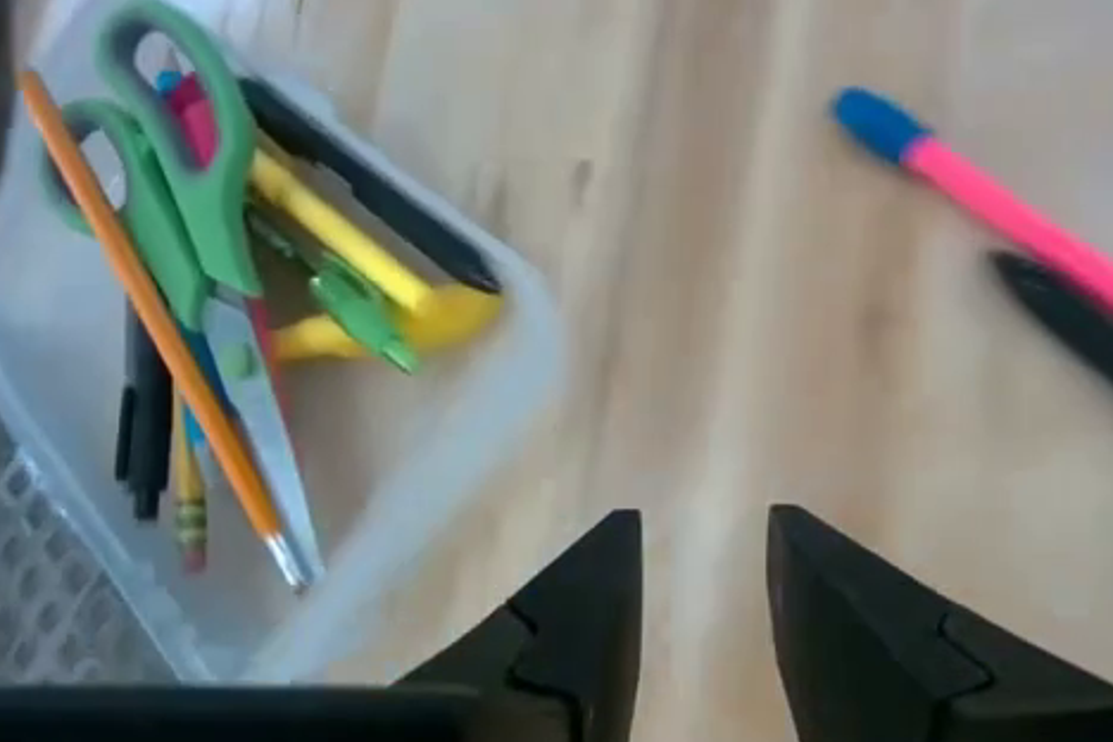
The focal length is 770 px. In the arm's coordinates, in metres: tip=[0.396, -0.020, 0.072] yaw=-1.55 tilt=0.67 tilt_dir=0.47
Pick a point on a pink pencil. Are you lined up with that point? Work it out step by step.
Pink pencil: pixel (883, 127)
Spot straight below the gripper: (790, 570)
Error right in the image ≈ 0.030 m
Error up in the image ≈ 0.101 m
Image right, in the arm's axes = (cos(yaw), sin(yaw)) = (cos(-1.55), sin(-1.55)) = (0.021, -1.000)
Image up, in the arm's axes = (-sin(yaw), cos(yaw)) = (1.000, 0.021)
Move = error right × image right + error up × image up = 0.030 × (0.021, -1.000) + 0.101 × (1.000, 0.021) = (0.102, -0.028) m
Goal = tip + move = (0.396, -0.020) + (0.102, -0.028) = (0.498, -0.048) m
Distance to move = √(0.102² + (-0.028)²) = 0.106 m
Lined up (within 0.02 m)? 0.106 ≥ 0.02, so no
